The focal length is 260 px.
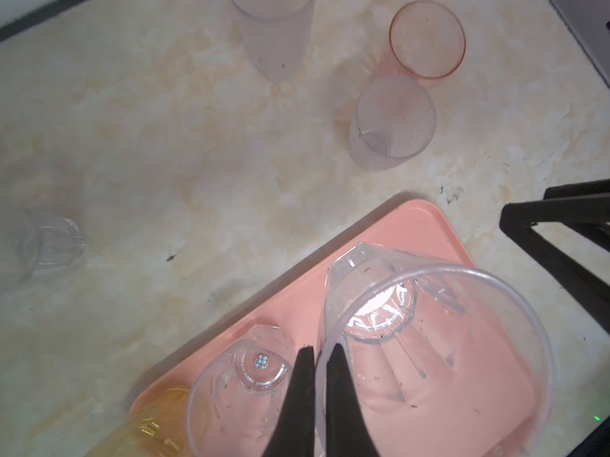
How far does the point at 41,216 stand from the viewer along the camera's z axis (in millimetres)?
282

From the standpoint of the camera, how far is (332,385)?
0.241 ft

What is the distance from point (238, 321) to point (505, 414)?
22.4 centimetres

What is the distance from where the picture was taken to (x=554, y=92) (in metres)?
0.306

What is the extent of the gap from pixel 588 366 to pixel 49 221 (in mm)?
616

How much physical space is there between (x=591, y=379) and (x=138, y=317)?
20.01 inches

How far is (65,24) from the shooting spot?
0.968ft

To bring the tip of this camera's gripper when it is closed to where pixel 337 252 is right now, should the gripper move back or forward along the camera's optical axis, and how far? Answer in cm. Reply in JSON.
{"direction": "forward", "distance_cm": 18.3}

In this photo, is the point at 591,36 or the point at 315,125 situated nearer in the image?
the point at 315,125

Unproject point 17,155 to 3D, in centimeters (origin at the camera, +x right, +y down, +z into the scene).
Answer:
(-30.6, -7.4, 28.5)

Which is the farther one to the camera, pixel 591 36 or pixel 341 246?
pixel 591 36

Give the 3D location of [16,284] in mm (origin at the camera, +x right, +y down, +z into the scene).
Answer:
(-292, 53, 277)

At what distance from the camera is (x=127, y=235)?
283 millimetres

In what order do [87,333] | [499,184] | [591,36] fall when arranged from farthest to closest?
[591,36], [499,184], [87,333]

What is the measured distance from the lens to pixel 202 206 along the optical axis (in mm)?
287

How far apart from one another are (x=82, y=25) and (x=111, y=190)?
0.608ft

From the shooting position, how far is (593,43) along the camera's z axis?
13.64 inches

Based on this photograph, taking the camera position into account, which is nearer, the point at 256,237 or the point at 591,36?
the point at 256,237

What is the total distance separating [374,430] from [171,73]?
359 millimetres

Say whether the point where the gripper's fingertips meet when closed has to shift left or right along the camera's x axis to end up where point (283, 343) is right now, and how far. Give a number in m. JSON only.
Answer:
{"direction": "left", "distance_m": 0.025}

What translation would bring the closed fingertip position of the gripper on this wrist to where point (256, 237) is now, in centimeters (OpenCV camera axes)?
(-5.7, -3.8, 19.0)

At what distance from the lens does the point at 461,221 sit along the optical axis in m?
0.293

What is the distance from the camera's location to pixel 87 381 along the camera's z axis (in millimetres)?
273

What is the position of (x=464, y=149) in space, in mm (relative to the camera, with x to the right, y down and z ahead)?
(194, -91, 299)

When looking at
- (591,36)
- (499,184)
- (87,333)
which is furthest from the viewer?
(591,36)

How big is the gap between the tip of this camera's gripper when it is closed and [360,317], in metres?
0.088

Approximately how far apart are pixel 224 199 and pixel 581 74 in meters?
0.478
